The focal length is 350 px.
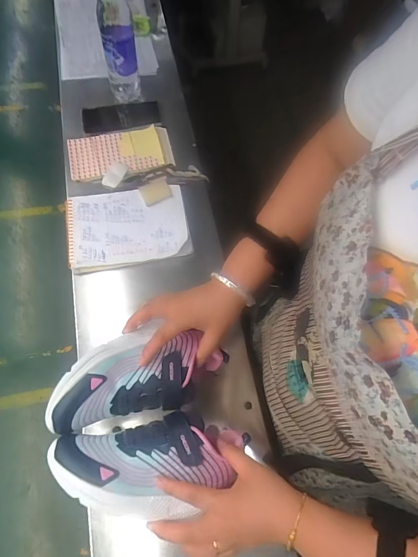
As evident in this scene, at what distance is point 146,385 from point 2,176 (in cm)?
56.0

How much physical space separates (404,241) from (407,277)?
0.87 inches

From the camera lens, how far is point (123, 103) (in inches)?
29.24

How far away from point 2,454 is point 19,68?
799mm

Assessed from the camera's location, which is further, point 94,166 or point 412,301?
point 94,166

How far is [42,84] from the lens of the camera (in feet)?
2.606

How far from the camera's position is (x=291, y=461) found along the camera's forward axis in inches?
18.06

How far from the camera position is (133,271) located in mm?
601

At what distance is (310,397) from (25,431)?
0.428 meters

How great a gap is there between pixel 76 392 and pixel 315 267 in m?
0.285

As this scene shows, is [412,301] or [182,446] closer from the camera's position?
[412,301]

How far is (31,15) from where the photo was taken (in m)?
0.870

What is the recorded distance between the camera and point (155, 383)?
0.396 m

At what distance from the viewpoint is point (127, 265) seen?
0.598 metres

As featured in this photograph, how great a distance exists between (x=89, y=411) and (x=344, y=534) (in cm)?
27.7

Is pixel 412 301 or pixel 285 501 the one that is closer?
pixel 412 301

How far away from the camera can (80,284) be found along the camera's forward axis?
58.3 cm

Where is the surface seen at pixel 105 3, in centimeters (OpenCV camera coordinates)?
(-18.2, -48.0, 60.4)

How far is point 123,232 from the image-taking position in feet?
2.039

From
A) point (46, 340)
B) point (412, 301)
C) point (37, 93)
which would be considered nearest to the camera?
point (412, 301)

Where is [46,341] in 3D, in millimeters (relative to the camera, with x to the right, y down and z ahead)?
(-270, 105, 575)

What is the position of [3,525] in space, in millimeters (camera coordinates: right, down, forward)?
(-285, 343, 480)

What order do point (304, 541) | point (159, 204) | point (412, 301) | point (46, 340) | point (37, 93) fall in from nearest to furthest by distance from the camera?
1. point (412, 301)
2. point (304, 541)
3. point (46, 340)
4. point (159, 204)
5. point (37, 93)
